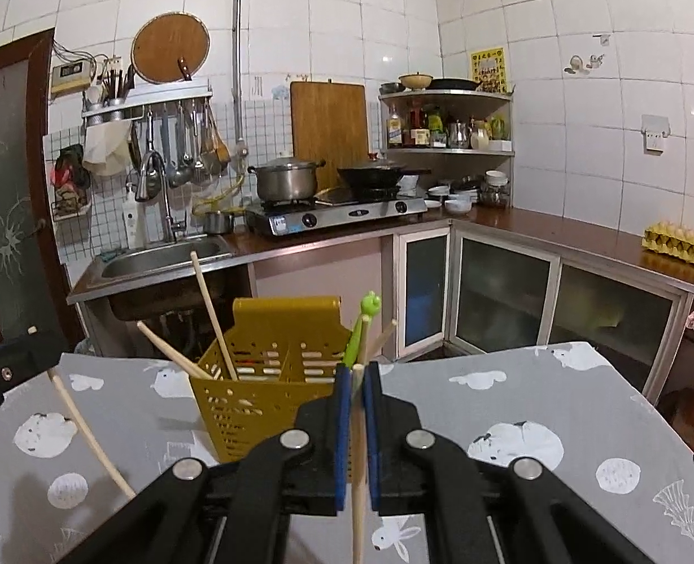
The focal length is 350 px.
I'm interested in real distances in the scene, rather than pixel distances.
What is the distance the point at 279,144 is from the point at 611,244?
5.086ft

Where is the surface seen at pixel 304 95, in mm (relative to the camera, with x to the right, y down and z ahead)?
(-217, -937, 1562)

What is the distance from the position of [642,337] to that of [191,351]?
1.736 m

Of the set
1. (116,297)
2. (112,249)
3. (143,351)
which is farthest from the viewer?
(143,351)

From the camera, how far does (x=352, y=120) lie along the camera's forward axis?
173.1 cm

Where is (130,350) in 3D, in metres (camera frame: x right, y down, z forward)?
(-1.015, 0.319, 1.384)

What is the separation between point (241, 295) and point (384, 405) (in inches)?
46.71

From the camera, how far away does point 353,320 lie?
1.468m

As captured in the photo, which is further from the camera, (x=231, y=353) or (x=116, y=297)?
(x=116, y=297)

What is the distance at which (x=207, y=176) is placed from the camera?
4.665 feet

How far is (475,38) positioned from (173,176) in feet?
6.160

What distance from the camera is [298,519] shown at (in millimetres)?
263

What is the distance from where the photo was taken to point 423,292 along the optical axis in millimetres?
1557

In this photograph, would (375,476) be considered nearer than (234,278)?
Yes

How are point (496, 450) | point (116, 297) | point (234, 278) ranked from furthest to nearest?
1. point (234, 278)
2. point (116, 297)
3. point (496, 450)

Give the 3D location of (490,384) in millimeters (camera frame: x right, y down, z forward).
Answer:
(190, 137, 421)

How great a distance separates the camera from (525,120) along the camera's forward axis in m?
1.571

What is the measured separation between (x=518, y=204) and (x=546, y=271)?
0.784 meters

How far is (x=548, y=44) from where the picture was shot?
4.172 feet

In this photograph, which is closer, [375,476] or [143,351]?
[375,476]

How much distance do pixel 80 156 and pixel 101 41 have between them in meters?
0.572

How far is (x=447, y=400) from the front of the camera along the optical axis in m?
0.404

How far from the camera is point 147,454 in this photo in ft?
1.058
